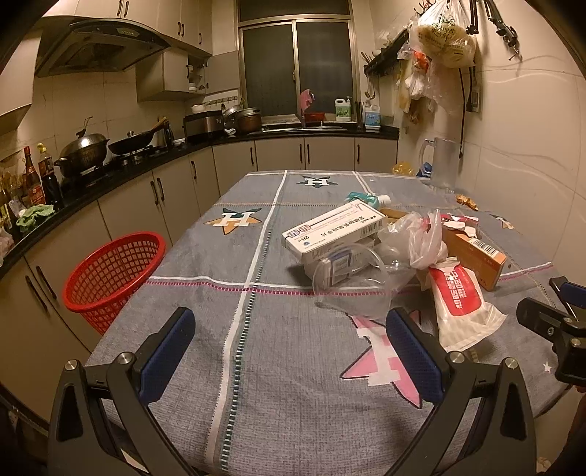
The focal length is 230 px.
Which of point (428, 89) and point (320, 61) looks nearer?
point (428, 89)

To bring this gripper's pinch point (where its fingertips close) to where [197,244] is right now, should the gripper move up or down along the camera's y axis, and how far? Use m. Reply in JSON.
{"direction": "up", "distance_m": 0.034}

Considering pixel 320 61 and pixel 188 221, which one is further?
pixel 320 61

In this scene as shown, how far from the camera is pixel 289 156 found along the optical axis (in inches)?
62.06

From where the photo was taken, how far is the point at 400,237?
17.5 cm

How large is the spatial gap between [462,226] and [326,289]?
0.200 m

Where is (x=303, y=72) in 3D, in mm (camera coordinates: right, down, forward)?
(117, -1637, 1694)

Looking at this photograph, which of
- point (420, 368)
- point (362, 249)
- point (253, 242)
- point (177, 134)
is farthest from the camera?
point (177, 134)

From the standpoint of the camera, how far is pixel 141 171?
34.12 inches

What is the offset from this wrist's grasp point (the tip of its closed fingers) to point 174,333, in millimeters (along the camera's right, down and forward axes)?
(-50, 4, -48)

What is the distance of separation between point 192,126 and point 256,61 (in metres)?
0.979

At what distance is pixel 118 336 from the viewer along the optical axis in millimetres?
165

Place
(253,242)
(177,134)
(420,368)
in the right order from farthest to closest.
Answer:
(177,134)
(253,242)
(420,368)

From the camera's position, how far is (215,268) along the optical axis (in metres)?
0.266

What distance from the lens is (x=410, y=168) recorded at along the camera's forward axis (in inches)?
39.25

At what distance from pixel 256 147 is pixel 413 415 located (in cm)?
171.6

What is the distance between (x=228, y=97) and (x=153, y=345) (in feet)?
7.662

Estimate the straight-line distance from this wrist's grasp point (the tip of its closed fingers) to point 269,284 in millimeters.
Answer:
113

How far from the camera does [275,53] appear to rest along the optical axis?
1599 mm

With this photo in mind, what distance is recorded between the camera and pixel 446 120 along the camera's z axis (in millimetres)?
725

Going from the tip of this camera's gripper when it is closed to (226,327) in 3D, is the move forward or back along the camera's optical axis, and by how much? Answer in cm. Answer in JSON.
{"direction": "forward", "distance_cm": 5.7}

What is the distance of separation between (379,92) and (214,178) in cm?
162.6

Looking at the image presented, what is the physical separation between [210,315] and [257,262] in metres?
0.097

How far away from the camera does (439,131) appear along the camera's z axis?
0.816 m

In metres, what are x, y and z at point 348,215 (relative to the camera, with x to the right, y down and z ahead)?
(0.066, -0.033, 0.252)

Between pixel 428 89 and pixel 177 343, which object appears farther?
pixel 428 89

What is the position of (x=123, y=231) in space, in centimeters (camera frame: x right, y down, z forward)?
(-72.8, -5.0, 77.7)
